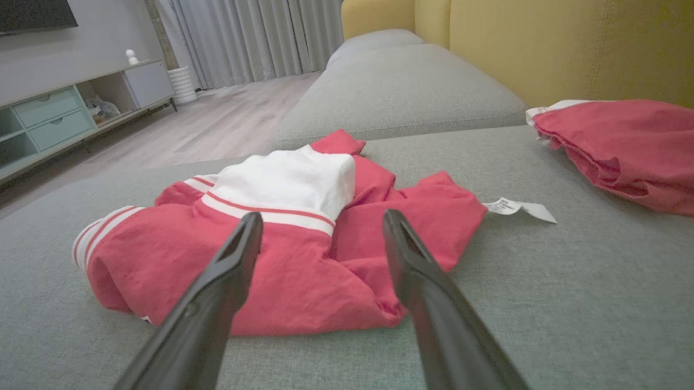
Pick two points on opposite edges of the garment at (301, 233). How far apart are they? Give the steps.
Physical span ≈ 30.6 cm
Edges: (74, 253), (481, 218)
Span in pixels = √((481 − 74)² + (253 − 218)²) = 409 px
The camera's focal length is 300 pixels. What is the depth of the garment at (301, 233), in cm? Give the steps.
Distance = focal length × physical span / span in pixels = 300 × 30.6 / 409 = 22.4 cm
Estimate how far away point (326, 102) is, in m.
0.73
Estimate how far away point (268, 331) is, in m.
0.18
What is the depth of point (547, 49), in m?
0.55
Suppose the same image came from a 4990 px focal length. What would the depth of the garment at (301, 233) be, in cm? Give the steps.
Distance = focal length × physical span / span in pixels = 4990 × 30.6 / 409 = 373.3 cm
